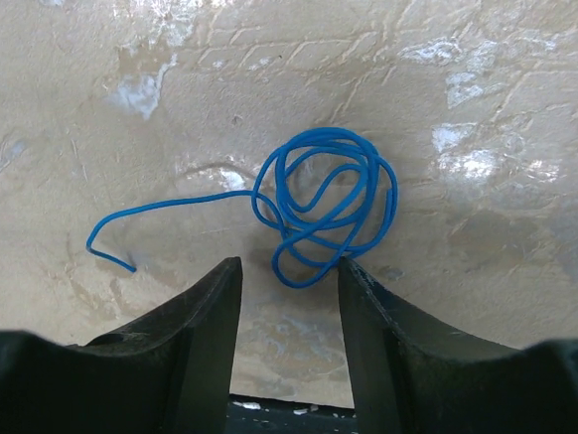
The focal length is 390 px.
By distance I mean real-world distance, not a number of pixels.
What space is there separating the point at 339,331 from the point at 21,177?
0.500ft

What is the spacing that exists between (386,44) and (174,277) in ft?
0.41

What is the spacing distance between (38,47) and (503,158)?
0.17 metres

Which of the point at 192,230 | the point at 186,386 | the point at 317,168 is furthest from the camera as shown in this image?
the point at 192,230

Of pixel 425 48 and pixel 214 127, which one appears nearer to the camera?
pixel 425 48

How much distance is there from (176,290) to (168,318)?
0.09 metres

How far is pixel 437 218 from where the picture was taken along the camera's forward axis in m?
0.14

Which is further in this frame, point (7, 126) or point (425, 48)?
point (7, 126)

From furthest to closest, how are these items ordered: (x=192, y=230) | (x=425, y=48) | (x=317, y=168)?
(x=192, y=230), (x=317, y=168), (x=425, y=48)

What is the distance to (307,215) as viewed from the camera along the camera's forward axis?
148 mm

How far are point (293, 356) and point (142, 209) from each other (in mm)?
91

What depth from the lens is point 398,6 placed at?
0.12 m

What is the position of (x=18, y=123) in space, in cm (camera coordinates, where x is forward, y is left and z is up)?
(16.0, 11.1, 3.8)

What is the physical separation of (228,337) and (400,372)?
0.07 m

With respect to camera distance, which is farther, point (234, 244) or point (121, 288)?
point (121, 288)

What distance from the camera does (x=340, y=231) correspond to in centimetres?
14.8

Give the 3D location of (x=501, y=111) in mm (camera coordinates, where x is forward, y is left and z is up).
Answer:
(122, -67, 33)

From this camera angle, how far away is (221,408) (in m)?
0.11

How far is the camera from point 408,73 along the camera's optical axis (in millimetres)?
124

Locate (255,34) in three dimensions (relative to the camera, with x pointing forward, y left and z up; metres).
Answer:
(0.129, 0.011, 0.060)

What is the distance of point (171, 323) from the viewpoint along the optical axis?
0.275ft

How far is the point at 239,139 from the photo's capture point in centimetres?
14.3

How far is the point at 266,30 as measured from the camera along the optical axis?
0.13 m
